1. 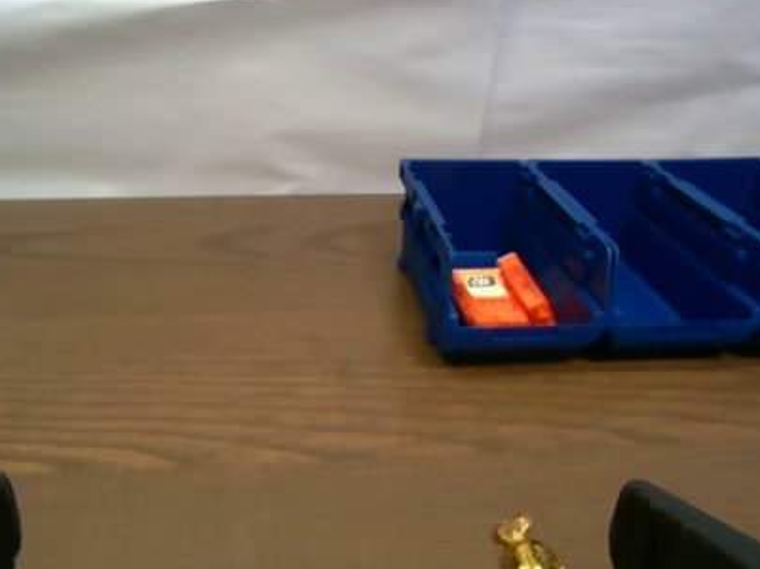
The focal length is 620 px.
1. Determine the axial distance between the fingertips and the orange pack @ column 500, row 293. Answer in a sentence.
For the fingertips to be even with the orange pack @ column 500, row 293, the arm must advance 0.29 m.
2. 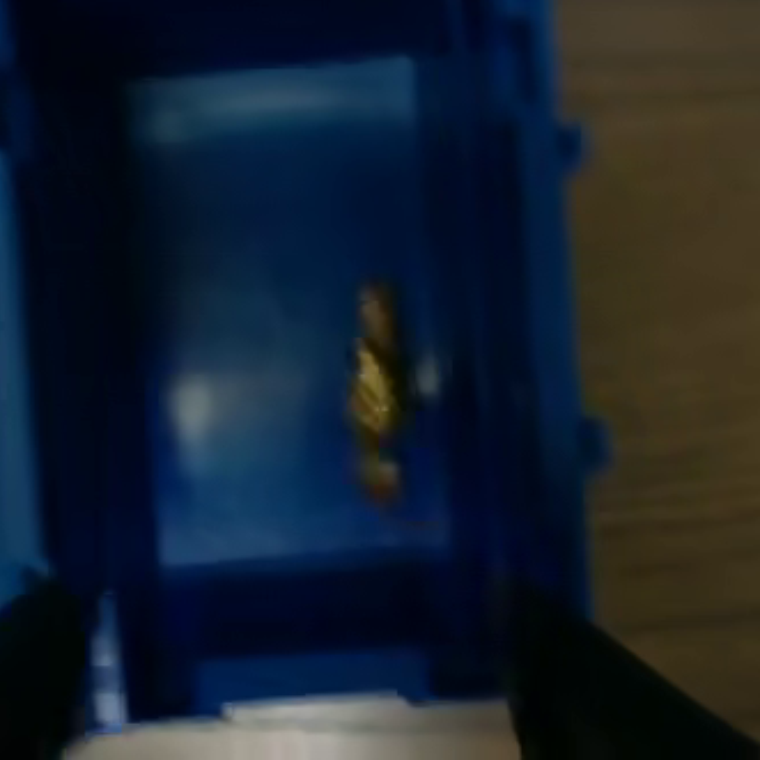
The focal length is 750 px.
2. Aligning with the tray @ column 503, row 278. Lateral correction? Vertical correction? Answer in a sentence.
Relative to where the gripper currently aims, the tray @ column 503, row 278 lies 0.04 m right and 0.02 m up.
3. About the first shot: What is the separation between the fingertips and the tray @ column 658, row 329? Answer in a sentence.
The tray @ column 658, row 329 lies roughly 0.35 m from the fingertips.
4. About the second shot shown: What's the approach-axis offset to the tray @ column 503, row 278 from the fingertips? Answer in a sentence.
The along-axis distance from the fingertips to the tray @ column 503, row 278 works out to 0.06 m.
